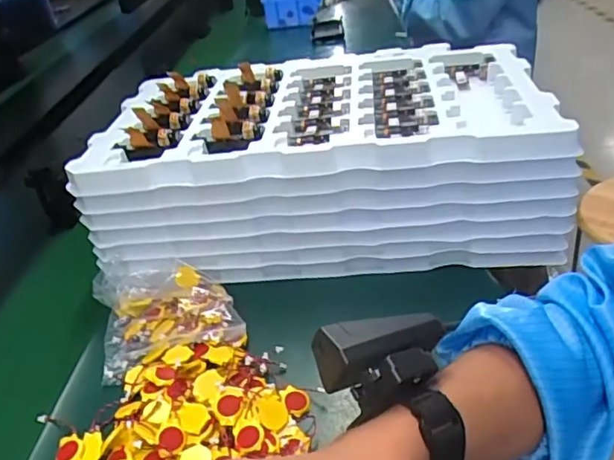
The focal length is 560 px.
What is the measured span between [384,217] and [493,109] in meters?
0.153

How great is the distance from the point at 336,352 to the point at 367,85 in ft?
1.171

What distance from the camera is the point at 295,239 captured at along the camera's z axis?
1.620ft

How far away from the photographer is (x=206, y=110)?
22.51 inches

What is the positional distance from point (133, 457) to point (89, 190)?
0.234m

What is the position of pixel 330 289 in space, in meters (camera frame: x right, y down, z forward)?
(0.022, 0.055, 0.512)

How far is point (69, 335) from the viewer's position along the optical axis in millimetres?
481

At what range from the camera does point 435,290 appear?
1.666 feet

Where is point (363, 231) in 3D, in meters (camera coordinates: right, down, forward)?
(0.050, 0.001, 0.482)

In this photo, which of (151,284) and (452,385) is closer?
(452,385)

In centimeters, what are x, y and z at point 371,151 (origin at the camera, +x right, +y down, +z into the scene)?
(5.2, -6.3, 44.6)

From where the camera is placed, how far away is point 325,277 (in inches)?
20.23

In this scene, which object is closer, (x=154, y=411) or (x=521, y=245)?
(x=154, y=411)

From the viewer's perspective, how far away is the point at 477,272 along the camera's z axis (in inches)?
19.52

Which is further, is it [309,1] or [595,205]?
[309,1]

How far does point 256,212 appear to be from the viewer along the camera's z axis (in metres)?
0.482

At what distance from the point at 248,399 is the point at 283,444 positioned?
41mm

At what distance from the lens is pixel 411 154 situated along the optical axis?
1.447 feet

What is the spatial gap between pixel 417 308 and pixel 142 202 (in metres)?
0.266

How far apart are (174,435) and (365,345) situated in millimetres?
162

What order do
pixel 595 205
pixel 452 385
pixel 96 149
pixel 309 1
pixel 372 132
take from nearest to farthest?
pixel 452 385 < pixel 372 132 < pixel 96 149 < pixel 595 205 < pixel 309 1

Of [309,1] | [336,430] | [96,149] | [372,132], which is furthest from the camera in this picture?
[309,1]

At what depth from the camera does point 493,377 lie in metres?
0.299
